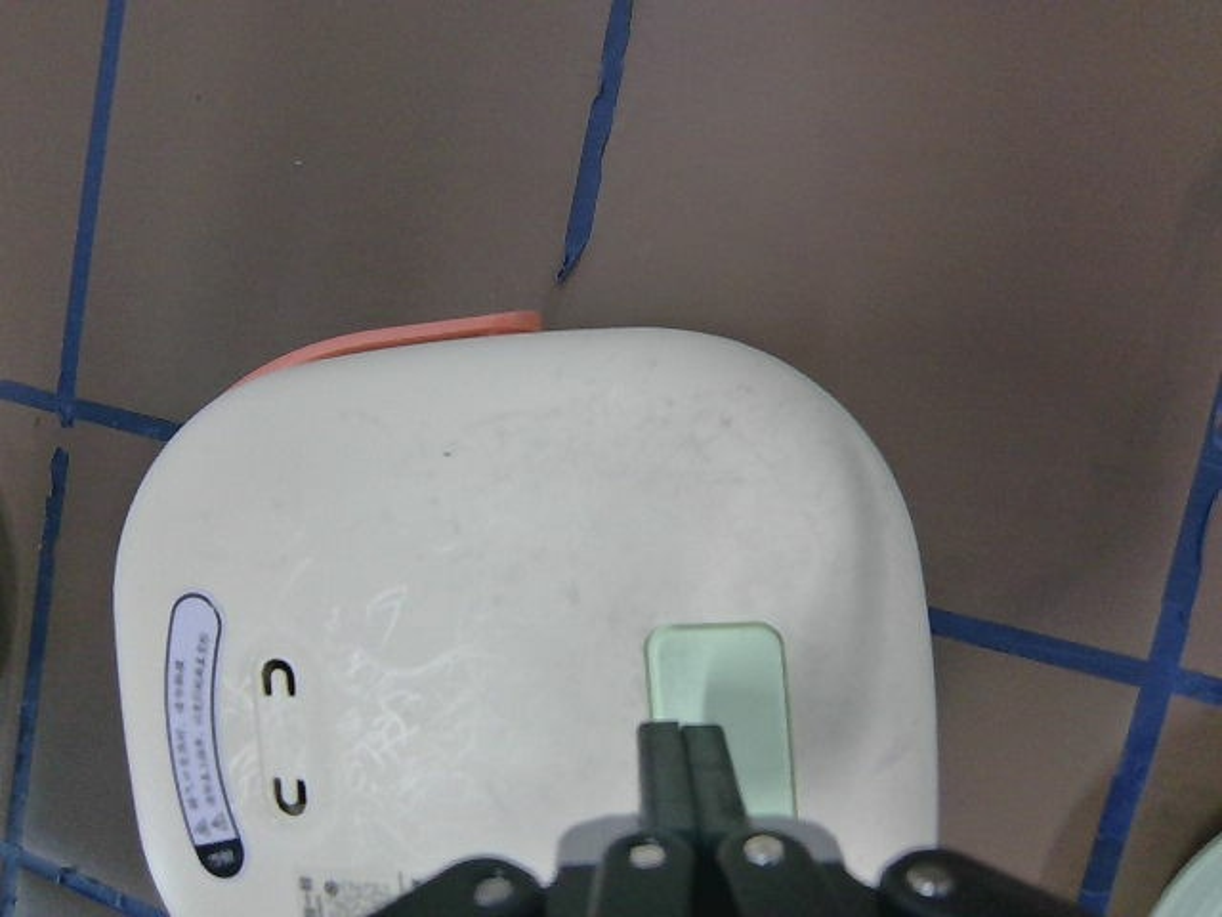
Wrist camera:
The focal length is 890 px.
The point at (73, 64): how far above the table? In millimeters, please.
0 millimeters.

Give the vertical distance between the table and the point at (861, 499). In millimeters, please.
173 millimeters.

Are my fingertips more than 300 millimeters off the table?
No.

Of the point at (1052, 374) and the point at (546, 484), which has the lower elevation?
The point at (1052, 374).

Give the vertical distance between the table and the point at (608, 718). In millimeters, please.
188 millimeters.

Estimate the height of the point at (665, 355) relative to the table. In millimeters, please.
175 millimeters.

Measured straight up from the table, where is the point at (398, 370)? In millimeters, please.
178 millimeters.

